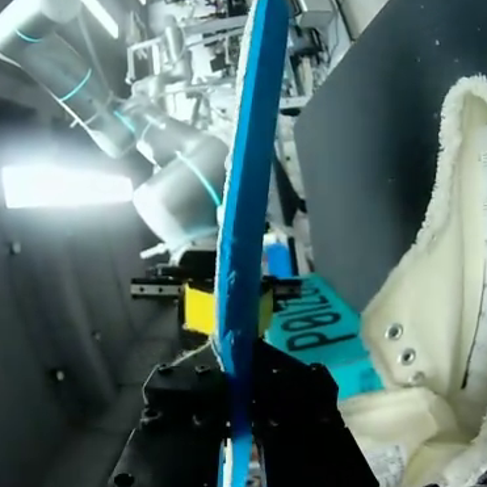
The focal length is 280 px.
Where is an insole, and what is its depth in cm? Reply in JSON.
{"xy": [246, 183], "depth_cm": 6.7}
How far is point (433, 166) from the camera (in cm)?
17.6
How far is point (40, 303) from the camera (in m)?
2.007
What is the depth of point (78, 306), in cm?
257.3
